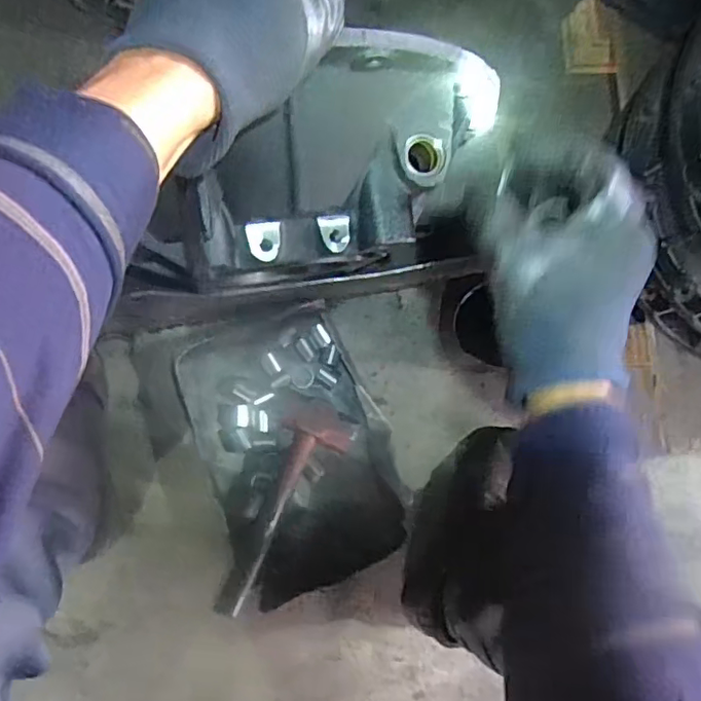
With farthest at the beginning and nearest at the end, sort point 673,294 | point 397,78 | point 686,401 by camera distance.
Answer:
point 686,401 > point 673,294 > point 397,78

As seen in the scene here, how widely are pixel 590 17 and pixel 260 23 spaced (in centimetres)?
62.4

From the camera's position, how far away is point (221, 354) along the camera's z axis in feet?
2.35

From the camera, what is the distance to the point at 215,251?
0.41 metres

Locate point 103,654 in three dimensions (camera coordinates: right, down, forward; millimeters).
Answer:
(-279, 342, 677)

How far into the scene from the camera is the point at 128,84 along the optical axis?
0.26m

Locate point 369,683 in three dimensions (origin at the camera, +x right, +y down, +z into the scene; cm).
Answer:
(2.3, 39.5, 71.4)

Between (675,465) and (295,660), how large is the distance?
0.55 meters

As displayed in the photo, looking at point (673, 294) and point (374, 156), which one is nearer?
point (374, 156)

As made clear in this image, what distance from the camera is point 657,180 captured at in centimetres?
61.8

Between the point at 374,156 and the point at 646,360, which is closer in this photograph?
the point at 374,156

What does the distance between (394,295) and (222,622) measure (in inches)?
17.37

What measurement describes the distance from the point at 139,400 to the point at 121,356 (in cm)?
5.6

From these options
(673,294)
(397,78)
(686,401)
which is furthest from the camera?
(686,401)

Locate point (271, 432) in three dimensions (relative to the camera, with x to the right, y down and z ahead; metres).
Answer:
(-0.092, 0.095, 0.701)

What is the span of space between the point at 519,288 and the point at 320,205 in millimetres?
166

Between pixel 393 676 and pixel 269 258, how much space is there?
0.56 m

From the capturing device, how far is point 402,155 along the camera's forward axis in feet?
1.35

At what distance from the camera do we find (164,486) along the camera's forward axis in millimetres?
710

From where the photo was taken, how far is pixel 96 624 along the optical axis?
0.68m

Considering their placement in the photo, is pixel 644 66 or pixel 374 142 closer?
pixel 374 142

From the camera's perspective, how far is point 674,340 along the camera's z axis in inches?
26.87

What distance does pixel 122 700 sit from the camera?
26.63 inches
